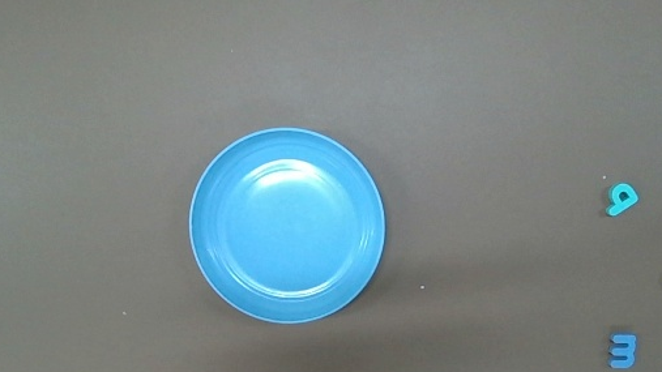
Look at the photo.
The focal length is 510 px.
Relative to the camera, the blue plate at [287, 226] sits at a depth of 52.6 cm.
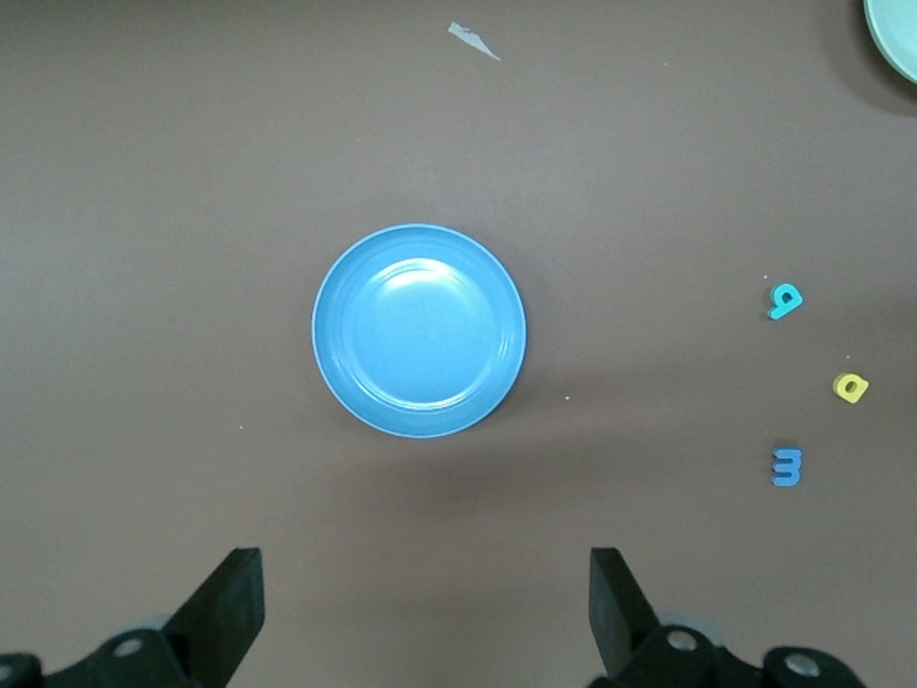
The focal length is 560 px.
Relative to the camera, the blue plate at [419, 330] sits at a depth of 52.8 cm.
